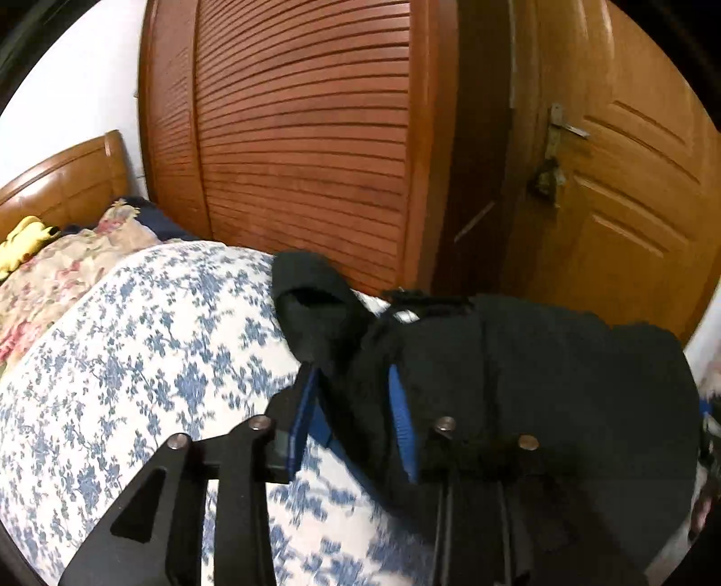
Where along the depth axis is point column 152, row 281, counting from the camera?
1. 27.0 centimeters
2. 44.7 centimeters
2
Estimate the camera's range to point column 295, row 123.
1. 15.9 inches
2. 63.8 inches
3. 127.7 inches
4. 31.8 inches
1
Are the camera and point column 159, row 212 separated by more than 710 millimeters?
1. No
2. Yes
2
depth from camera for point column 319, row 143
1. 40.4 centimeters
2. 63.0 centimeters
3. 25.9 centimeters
1
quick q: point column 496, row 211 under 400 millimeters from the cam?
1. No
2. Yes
1
